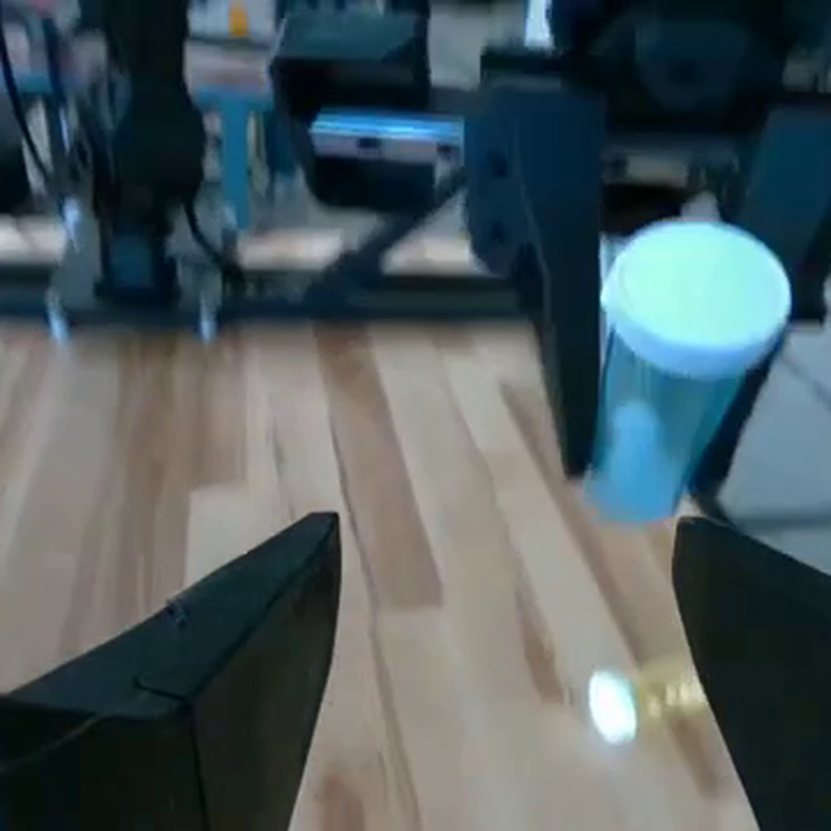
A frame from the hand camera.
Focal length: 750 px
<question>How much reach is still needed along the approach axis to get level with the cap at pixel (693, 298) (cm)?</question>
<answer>Looks like 0.8 cm.</answer>
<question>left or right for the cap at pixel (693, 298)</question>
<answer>Right.</answer>
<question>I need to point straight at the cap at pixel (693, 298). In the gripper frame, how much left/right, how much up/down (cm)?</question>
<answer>It's 2.3 cm right and 3.6 cm up.</answer>
